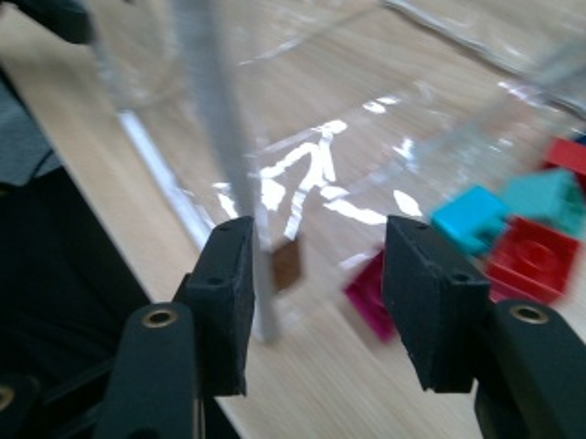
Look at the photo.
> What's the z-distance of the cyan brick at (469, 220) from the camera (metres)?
0.179
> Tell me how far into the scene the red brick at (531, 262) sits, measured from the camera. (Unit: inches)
6.9
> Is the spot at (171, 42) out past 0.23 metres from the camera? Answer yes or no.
Yes
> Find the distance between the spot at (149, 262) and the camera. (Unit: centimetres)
21.4
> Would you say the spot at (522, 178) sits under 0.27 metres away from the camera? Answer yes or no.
Yes
